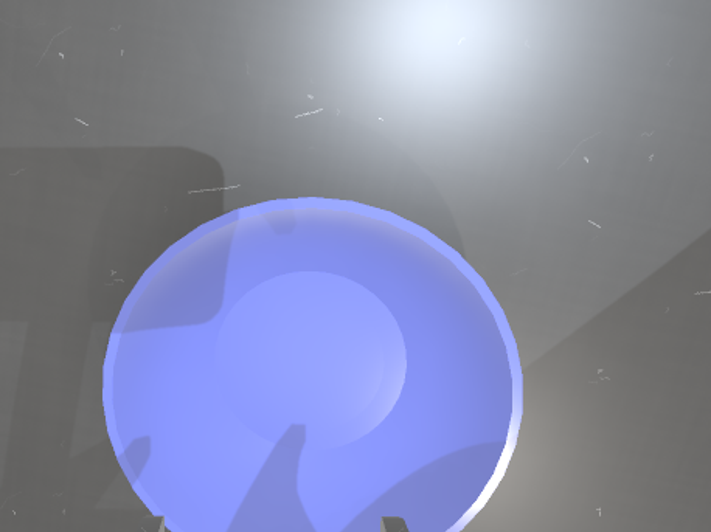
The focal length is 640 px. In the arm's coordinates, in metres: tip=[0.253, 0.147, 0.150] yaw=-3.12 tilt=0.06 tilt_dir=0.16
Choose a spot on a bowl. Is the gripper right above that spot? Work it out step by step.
Bowl: pixel (311, 388)
Going straight down, the gripper lands at: (289, 359)
Offset right in the image ≈ 0.008 m
Offset up in the image ≈ -0.010 m
Image right, in the arm's axes = (cos(yaw), sin(yaw)) = (cos(-3.12), sin(-3.12)) = (-1.000, -0.022)
Image up, in the arm's axes = (-sin(yaw), cos(yaw)) = (0.022, -1.000)
Move = offset right × image right + offset up × image up = 0.008 × (-1.000, -0.022) + (-0.010) × (0.022, -1.000) = (-0.008, 0.010) m
Target = tip + move = (0.253, 0.147) + (-0.008, 0.010) = (0.245, 0.157) m
Distance to move = √((-0.008)² + 0.010²) = 0.013 m
Lined up (within 0.02 m)? 0.013 < 0.02, so yes
